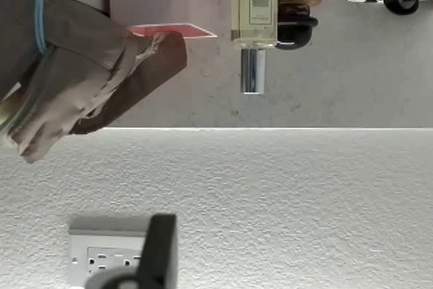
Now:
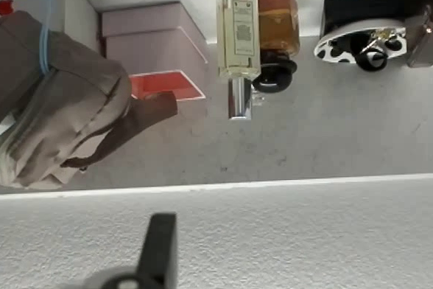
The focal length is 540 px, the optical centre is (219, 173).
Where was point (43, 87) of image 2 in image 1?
[42, 67]
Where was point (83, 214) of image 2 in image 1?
[91, 148]
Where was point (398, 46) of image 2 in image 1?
out of view
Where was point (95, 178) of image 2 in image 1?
hidden
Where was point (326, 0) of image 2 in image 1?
out of view
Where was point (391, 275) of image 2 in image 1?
[396, 224]
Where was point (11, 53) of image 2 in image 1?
[4, 29]
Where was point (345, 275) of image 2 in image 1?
[351, 221]
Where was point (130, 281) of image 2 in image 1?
on the gripper
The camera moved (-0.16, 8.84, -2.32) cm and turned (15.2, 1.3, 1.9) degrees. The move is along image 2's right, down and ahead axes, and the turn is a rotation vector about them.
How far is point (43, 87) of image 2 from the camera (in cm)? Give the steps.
Match in image 1: (42, 67)
Lens distortion: small
Corrected for the turn = (42, 67) rotated by (-15.2, -1.3, -1.9) degrees = (30, 217)
Shift in y = 217 - 87 = 130 px
Pixels from centre = 217 - 173 = 44 px
Depth = (focal length · move down - pixels from centre · move ahead) / shift = (540 · 8.84 - 44 · (-2.32)) / 130 = (4773.6 - (-102.08)) / 130 = 4875.68 / 130 = 37.5 cm
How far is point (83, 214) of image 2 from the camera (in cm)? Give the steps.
Match in image 1: (91, 148)
Lens distortion: small
Corrected for the turn = (91, 148) rotated by (-15.2, -1.3, -1.9) degrees = (76, 298)
Shift in y = 298 - 214 = 84 px
Pixels from centre = 298 - 173 = 125 px
Depth = (focal length · move down - pixels from centre · move ahead) / shift = (540 · 8.84 - 125 · (-2.32)) / 84 = (4773.6 - (-290)) / 84 = 5063.6 / 84 = 60.3 cm
